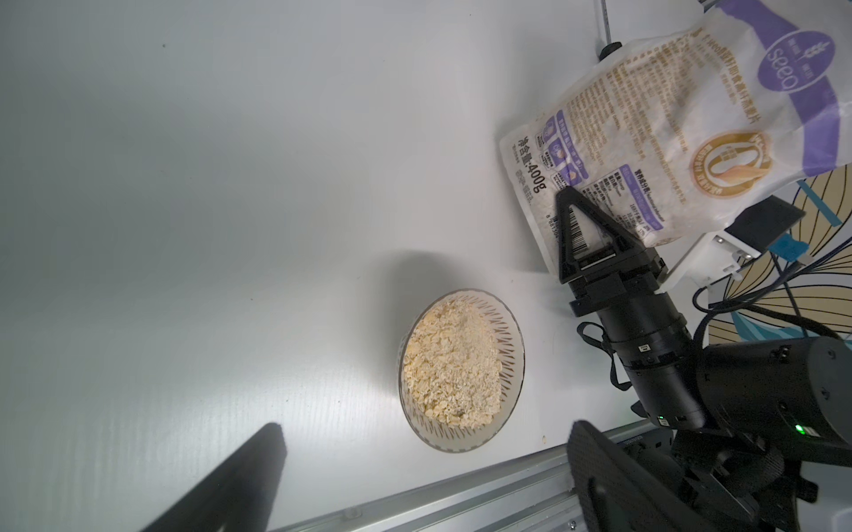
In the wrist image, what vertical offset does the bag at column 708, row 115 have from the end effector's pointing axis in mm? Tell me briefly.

Looks like 82mm up.

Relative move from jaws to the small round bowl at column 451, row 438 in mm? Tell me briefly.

20mm right, 124mm down and 84mm forward, relative to the hand.

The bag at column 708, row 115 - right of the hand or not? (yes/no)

Yes

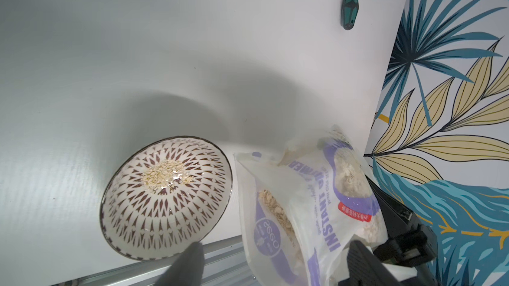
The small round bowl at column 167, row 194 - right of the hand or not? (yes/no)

No

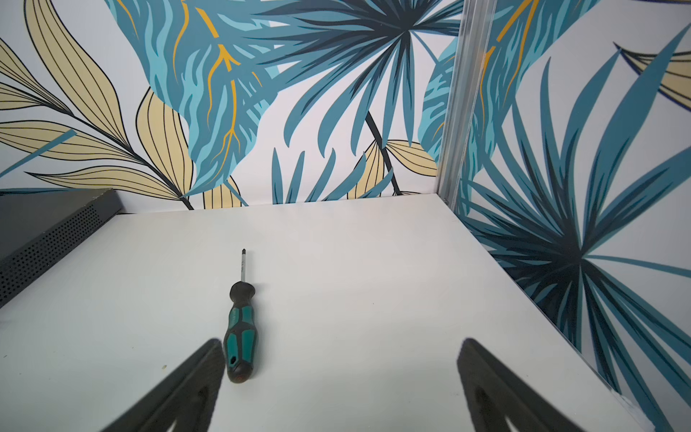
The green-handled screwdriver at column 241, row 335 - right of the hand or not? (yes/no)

No

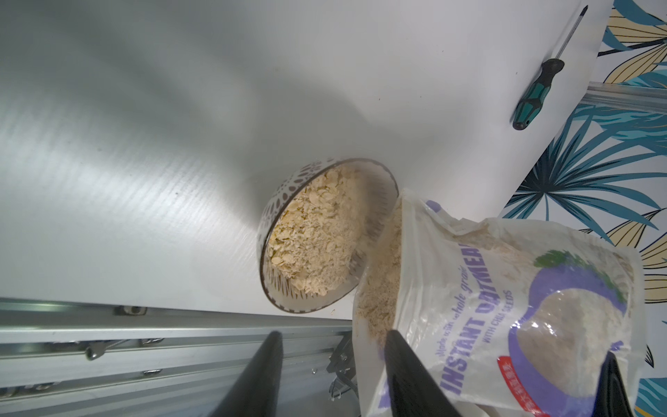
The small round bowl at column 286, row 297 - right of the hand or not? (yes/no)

No

